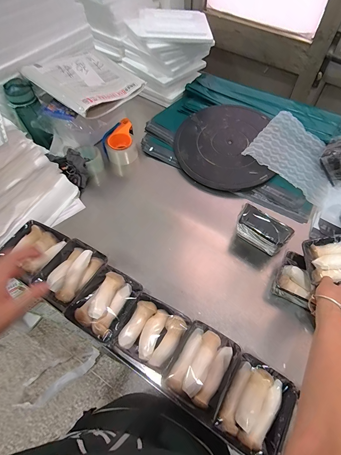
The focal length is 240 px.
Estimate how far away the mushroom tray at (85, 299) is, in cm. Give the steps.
Edges: (124, 274), (83, 331)
Physical size ≈ 15.9 cm
Apparent size = √((124 − 83)² + (331 − 274)²) = 70 px
Distance from the camera = focal length × physical size / apparent size = 240 × 15.9 / 70 = 54.5 cm
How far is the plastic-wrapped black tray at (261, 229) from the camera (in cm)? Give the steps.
Edges: (238, 215), (287, 243)
Physical size ≈ 15.2 cm
Apparent size = √((287 − 238)² + (243 − 215)²) = 56 px
Distance from the camera = focal length × physical size / apparent size = 240 × 15.2 / 56 = 65.1 cm
